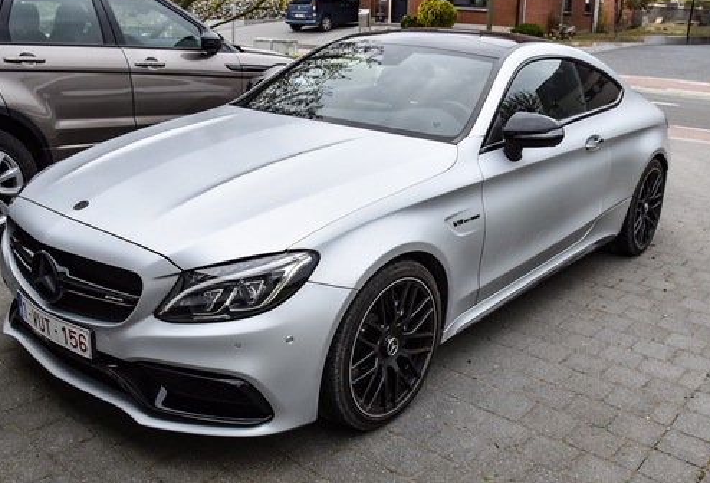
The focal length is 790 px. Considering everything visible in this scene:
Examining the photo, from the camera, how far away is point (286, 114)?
4394 millimetres

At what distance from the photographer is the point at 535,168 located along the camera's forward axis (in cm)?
421

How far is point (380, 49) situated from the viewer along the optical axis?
473cm

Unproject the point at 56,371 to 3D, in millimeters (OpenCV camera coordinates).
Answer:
(-1215, 529, 3229)

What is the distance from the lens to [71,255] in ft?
10.2

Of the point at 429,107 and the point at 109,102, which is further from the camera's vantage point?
the point at 109,102

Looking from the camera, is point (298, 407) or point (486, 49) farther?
point (486, 49)

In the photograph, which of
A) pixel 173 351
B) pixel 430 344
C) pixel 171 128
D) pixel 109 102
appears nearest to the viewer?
pixel 173 351

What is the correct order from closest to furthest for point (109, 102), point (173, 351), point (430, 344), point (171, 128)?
1. point (173, 351)
2. point (430, 344)
3. point (171, 128)
4. point (109, 102)

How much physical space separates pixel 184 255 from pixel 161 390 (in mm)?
525

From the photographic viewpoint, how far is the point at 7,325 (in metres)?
3.61

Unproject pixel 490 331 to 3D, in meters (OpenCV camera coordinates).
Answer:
(0.77, 0.51, 4.50)

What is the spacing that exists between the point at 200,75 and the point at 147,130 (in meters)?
2.42

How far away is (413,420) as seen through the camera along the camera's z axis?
3520 mm

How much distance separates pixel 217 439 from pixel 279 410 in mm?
444

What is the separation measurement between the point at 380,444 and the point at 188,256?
1141 millimetres

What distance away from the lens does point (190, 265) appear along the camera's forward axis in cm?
290

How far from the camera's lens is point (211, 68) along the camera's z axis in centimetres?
675

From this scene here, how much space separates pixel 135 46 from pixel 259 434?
4.28 meters

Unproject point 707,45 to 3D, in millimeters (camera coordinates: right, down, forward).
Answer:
(15894, -8836, 35153)

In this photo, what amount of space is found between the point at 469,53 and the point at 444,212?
1313 millimetres

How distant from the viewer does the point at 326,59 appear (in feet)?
16.1

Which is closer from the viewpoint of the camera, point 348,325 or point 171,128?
point 348,325
